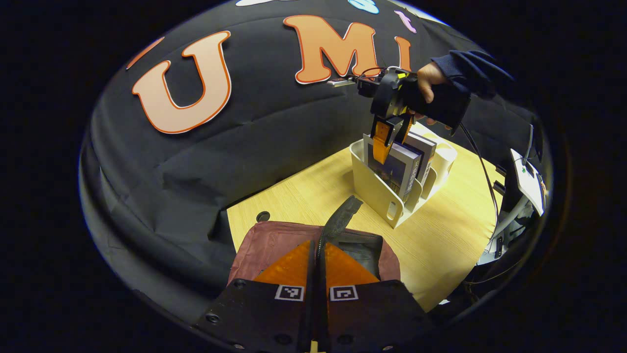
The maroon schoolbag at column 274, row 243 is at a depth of 330 mm.
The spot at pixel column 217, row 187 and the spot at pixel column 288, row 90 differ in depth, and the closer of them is the spot at pixel column 288, row 90.
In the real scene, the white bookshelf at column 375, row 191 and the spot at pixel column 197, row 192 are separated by 571 mm, point to point.
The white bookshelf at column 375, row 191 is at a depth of 415 mm.
